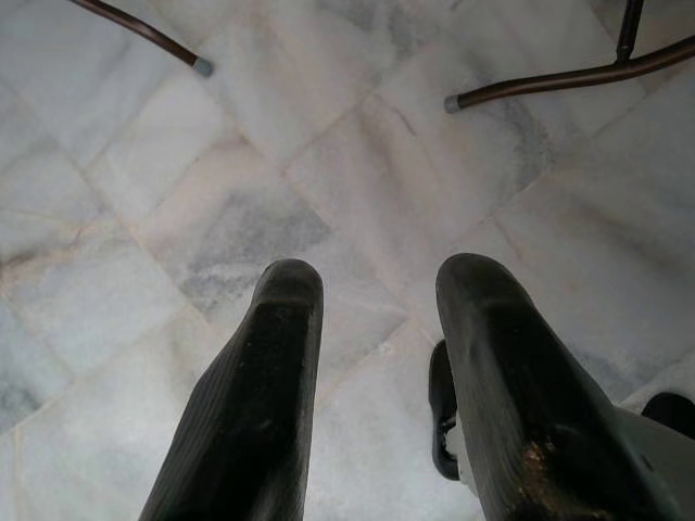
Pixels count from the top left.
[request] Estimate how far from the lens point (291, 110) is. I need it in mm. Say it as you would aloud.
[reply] seven hundred millimetres
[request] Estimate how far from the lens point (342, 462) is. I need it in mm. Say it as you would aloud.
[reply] six hundred thirty-eight millimetres
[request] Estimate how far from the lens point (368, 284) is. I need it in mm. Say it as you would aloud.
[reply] six hundred fifty-nine millimetres
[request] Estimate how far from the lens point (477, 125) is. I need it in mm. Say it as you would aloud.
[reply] six hundred seventy millimetres
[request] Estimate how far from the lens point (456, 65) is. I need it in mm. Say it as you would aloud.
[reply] six hundred eighty-one millimetres
